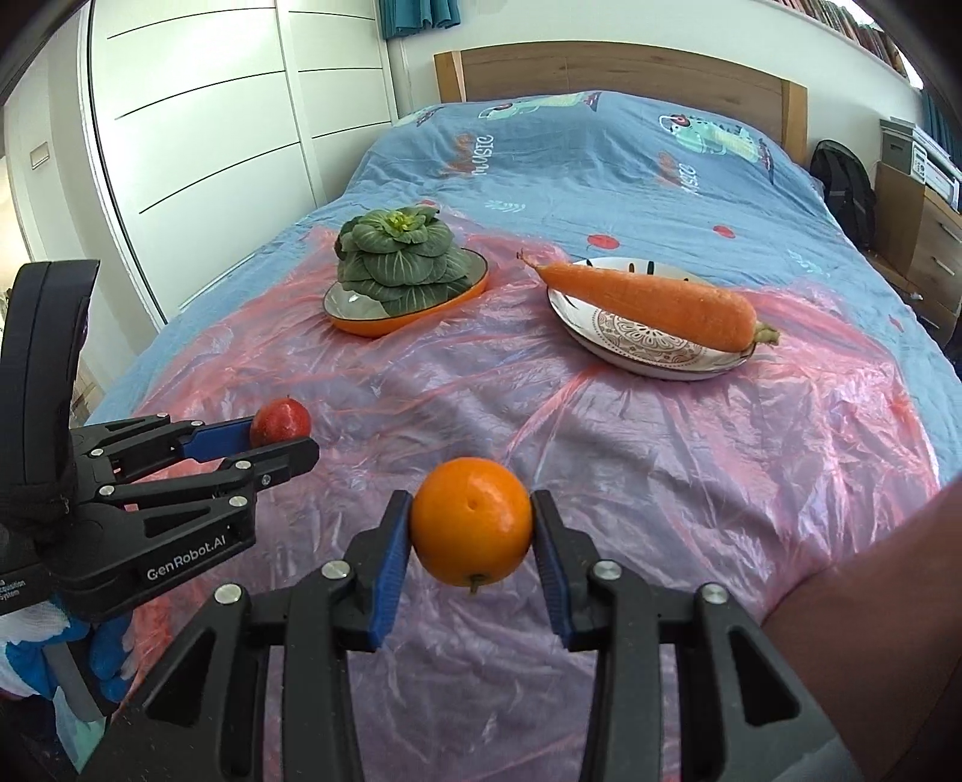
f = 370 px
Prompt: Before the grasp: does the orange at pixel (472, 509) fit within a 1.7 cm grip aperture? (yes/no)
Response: no

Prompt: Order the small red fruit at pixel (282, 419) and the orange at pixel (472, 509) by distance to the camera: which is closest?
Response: the orange

